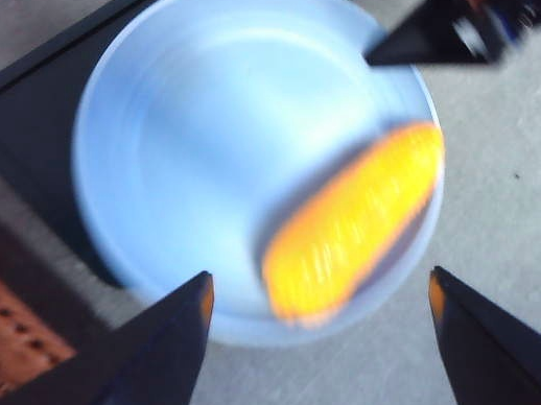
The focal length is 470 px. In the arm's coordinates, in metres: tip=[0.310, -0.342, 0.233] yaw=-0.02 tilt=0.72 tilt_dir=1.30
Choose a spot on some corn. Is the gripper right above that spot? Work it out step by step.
Corn: at (352, 220)
Where the gripper would land: (260, 315)
Gap right in the picture ≈ 0.043 m
Gap up in the picture ≈ 0.048 m
Picture right, in the arm's axes = (cos(yaw), sin(yaw)) = (cos(-0.02), sin(-0.02)) = (1.000, -0.020)
Picture up, in the arm's axes = (-sin(yaw), cos(yaw)) = (0.020, 1.000)
Move = gap right * picture right + gap up * picture up = 0.043 * (1.000, -0.020) + 0.048 * (0.020, 1.000) = (0.044, 0.047) m
Goal = tip + move = (0.310, -0.342) + (0.044, 0.047) = (0.354, -0.295) m
Length of the move = sqrt(0.044^2 + 0.047^2) = 0.064 m
Lined up (within 0.02 m)? 0.064 >= 0.02, so no
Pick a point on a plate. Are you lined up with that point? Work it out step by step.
Plate: at (211, 106)
Where the gripper would land: (260, 315)
Gap right in the picture ≈ -0.039 m
Gap up in the picture ≈ 0.123 m
Picture right, in the arm's axes = (cos(yaw), sin(yaw)) = (cos(-0.02), sin(-0.02)) = (1.000, -0.020)
Picture up, in the arm's axes = (-sin(yaw), cos(yaw)) = (0.020, 1.000)
Move = gap right * picture right + gap up * picture up = -0.039 * (1.000, -0.020) + 0.123 * (0.020, 1.000) = (-0.037, 0.124) m
Goal = tip + move = (0.310, -0.342) + (-0.037, 0.124) = (0.273, -0.218) m
Length of the move = sqrt((-0.037)^2 + 0.124^2) = 0.129 m
Lined up (within 0.02 m)? 0.129 >= 0.02, so no
